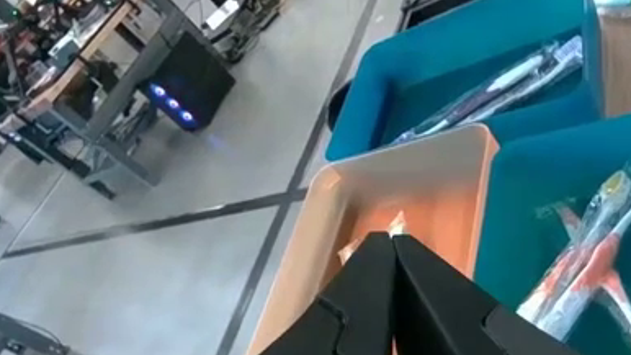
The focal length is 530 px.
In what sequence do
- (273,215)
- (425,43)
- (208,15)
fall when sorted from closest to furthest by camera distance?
(425,43)
(273,215)
(208,15)

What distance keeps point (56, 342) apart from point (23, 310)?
36.08 inches

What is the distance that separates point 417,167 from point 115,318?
260.5 cm

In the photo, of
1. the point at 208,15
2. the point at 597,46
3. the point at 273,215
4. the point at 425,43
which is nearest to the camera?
the point at 597,46

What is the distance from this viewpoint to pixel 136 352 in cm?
238.3

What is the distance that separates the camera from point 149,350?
2.324m

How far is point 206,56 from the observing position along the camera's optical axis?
3682mm

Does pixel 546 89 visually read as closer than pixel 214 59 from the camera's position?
Yes

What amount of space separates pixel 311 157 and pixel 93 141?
5.179 feet

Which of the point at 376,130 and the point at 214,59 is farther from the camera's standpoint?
the point at 214,59

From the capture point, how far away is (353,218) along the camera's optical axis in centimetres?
53.7

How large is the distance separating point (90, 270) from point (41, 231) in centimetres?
143.1

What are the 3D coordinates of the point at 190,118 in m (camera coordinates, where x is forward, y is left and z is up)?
(3.543, 0.821, 0.389)

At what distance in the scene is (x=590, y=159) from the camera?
35.2 cm

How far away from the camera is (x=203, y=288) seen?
7.741 ft

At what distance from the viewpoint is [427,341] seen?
3.02 inches

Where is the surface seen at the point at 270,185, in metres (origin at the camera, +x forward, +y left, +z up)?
(2.559, 0.212, -0.039)

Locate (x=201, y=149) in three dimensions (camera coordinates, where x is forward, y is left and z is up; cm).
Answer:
(341.7, 71.9, 17.8)

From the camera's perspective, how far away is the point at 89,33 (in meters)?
3.462

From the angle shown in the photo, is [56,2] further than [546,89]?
Yes

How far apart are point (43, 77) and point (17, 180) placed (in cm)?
274.3

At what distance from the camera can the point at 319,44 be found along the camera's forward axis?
3270 millimetres

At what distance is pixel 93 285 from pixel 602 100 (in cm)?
319.5
